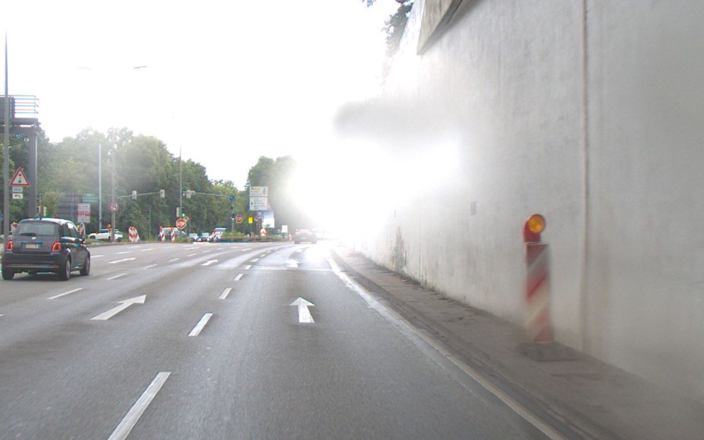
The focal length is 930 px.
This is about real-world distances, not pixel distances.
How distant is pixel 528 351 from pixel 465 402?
2.30 meters

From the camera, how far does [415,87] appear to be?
22.8 metres

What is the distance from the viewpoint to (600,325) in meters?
9.81

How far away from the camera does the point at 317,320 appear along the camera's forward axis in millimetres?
14270

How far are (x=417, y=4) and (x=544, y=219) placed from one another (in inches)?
464

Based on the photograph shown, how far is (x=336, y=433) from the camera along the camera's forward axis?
6.68m

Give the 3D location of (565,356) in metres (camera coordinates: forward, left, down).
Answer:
(9.80, -2.22, 1.35)

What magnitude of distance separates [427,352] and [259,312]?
4682 mm

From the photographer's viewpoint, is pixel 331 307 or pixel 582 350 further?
pixel 331 307

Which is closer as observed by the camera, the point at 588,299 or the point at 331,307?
the point at 588,299

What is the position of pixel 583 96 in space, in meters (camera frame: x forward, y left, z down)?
(10.46, -2.56, -1.31)

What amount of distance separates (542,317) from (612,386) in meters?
2.08

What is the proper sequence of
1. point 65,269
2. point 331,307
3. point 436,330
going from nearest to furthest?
1. point 436,330
2. point 331,307
3. point 65,269

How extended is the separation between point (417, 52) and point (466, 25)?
571 cm

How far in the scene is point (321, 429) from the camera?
672cm

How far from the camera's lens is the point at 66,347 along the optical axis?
407 inches

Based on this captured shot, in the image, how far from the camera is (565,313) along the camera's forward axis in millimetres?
10810

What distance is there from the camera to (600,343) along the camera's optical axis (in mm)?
9825

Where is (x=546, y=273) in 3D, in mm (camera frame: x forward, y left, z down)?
(10208, -2101, 548)

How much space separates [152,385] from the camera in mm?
8261

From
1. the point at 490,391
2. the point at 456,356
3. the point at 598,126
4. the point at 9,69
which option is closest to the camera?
the point at 490,391

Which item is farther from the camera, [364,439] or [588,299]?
[588,299]

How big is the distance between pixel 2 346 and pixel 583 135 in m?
6.91
